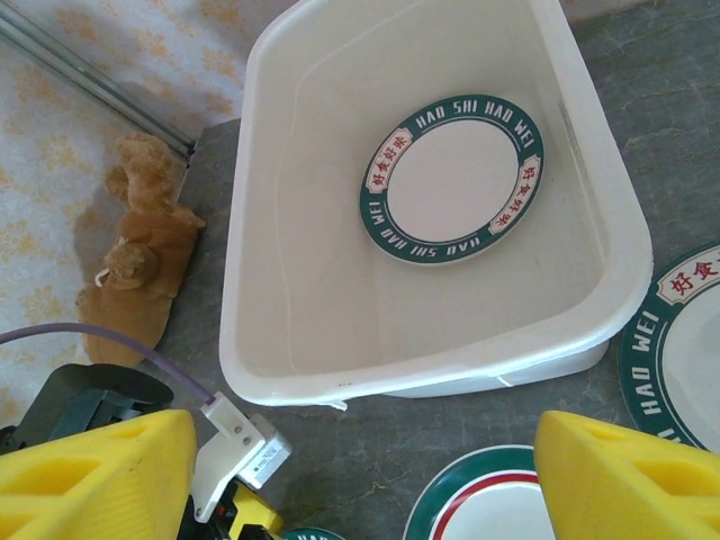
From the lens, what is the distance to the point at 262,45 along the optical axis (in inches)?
14.84

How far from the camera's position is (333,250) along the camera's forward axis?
1.278 feet

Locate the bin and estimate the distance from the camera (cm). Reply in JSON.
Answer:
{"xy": [304, 259], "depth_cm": 34.8}

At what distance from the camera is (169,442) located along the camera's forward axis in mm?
83

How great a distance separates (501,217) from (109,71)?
24.67 inches

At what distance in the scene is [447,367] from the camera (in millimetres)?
194

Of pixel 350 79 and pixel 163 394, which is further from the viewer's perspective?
pixel 350 79

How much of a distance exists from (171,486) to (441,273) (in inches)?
13.18

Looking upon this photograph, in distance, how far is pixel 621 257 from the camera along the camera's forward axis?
0.17 m

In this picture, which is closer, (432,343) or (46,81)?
(432,343)

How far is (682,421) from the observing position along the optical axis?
0.27 meters

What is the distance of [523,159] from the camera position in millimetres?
383

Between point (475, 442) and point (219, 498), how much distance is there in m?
0.19

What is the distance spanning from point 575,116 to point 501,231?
17.0 cm

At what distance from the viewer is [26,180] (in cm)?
60.1

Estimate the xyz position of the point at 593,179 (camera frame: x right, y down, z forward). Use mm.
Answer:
(97, -37, 185)

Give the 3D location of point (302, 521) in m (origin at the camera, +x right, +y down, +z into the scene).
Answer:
(-0.056, 0.228, 0.390)
